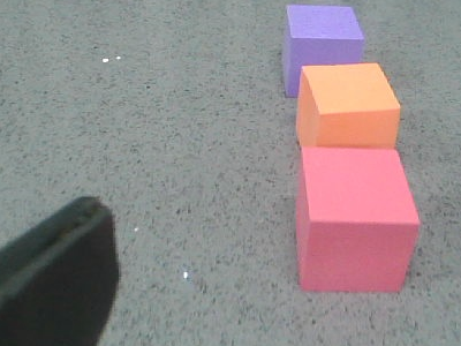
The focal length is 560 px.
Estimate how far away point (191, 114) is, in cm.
45.4
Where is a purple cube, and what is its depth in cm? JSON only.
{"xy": [325, 35], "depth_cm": 45.6}
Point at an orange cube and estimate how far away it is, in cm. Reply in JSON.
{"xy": [348, 108], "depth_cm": 37.3}
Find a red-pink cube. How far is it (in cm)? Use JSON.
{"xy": [356, 210], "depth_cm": 30.0}
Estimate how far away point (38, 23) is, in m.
0.550
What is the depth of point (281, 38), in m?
0.564
